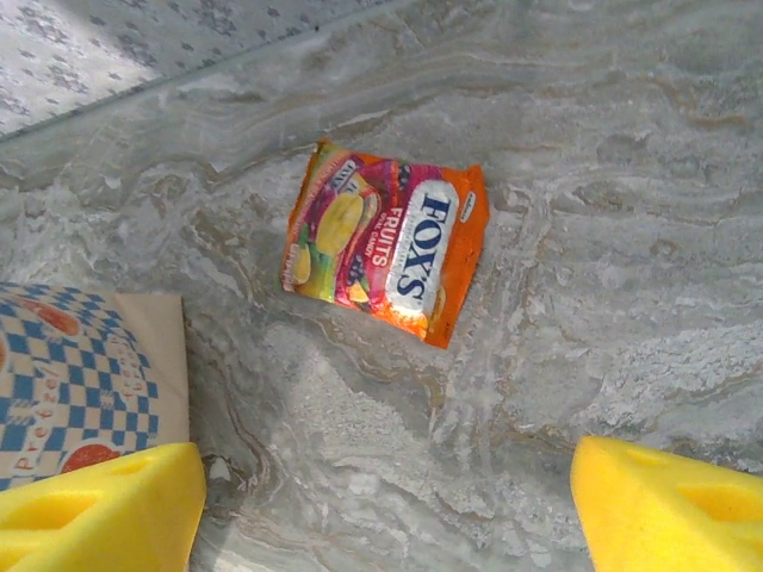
If the goal is to get the bag near (93, 375) farther from the photo's vertical midline, should I tap its left or right side?
Right.
Is the bag near (93, 375) less or more of a hazard to an arm working on the left side of the view than to one on the right?
More.
